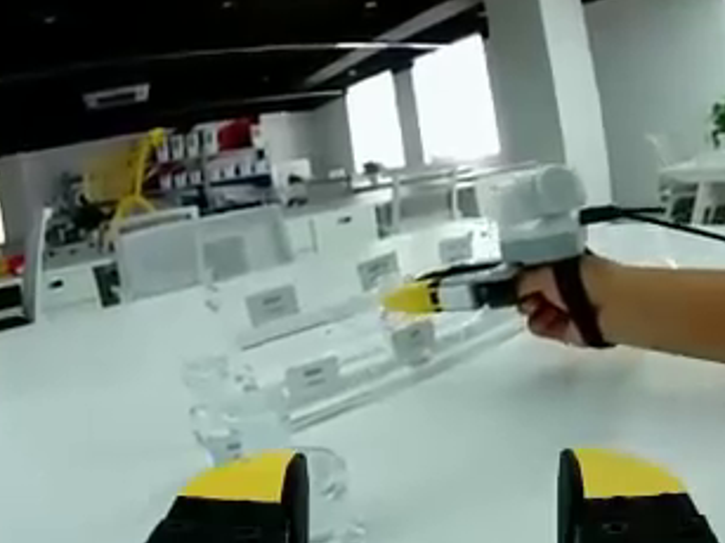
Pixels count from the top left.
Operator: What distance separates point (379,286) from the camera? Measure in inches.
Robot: Roughly 20 inches from the viewpoint.
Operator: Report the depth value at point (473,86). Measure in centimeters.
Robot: The camera is 510 centimeters from point (473,86).
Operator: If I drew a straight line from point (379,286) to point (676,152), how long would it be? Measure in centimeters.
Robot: About 285 centimeters apart.
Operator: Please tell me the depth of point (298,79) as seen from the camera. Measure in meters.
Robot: Maybe 5.69 meters.
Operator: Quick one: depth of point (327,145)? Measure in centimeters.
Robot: 578 centimeters or so.
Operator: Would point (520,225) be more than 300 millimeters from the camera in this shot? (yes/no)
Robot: Yes.
